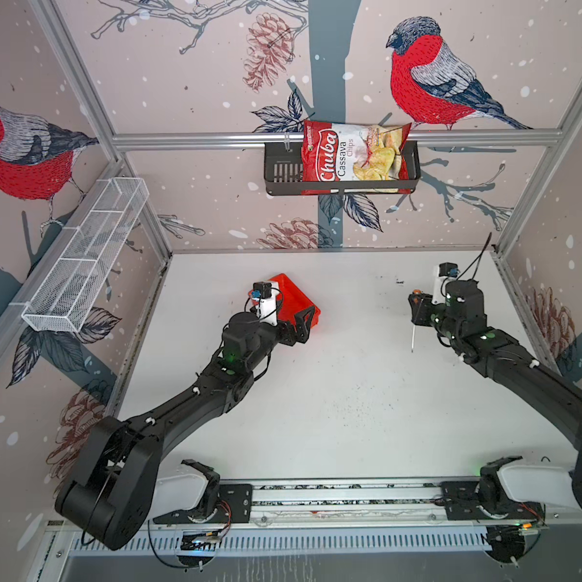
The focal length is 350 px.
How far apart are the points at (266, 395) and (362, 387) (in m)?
0.249
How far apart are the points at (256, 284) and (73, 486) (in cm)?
41.7
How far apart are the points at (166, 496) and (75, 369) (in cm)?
46.5
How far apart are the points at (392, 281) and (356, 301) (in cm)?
16.2
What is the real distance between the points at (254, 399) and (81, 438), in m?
0.413
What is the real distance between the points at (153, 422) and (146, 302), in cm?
77.1
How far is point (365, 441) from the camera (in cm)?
83.5
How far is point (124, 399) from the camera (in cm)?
90.9
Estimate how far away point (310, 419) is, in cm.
86.3
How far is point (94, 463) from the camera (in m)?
0.428
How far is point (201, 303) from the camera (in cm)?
109.5
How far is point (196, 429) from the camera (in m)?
0.550
